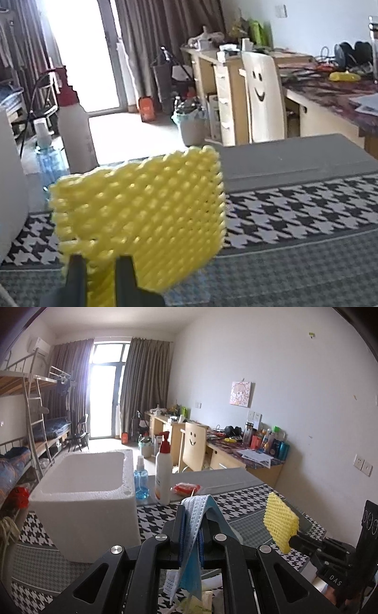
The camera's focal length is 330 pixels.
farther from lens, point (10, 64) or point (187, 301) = Point (10, 64).
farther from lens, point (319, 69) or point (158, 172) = Point (319, 69).
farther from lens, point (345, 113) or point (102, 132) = Point (102, 132).
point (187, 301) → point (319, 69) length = 48 in.
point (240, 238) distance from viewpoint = 14 in.
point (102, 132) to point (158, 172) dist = 127 in.
